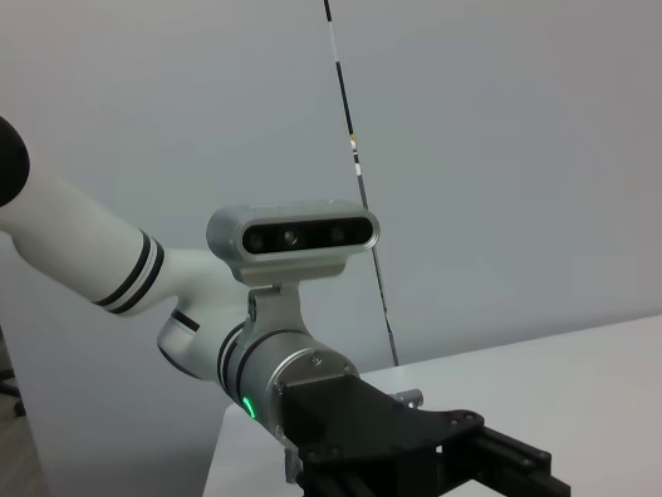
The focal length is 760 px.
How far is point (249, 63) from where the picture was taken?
2.569ft

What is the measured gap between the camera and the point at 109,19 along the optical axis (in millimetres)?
776

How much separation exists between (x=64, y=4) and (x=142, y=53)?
9.0cm

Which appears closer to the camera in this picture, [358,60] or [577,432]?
[577,432]

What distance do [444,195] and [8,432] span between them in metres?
1.926

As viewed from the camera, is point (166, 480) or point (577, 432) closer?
point (577, 432)

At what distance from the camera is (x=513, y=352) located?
0.802 metres

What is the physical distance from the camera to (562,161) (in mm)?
800

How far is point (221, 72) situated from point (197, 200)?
0.137 meters

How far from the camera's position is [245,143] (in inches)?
31.49

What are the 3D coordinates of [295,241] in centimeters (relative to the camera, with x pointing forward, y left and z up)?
(42.4, 2.0, 0.4)

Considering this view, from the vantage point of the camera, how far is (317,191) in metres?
0.811

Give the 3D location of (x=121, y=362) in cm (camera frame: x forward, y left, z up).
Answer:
(83.0, 22.8, -12.4)

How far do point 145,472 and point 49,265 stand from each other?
1.513ft

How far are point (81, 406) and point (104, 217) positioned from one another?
0.431 meters

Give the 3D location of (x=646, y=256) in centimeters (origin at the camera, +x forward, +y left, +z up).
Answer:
(81.8, -33.5, -0.9)

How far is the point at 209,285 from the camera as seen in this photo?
512mm

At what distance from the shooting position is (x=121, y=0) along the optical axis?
77.2cm

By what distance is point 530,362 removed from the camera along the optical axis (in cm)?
76.5

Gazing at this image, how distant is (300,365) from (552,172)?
473 mm
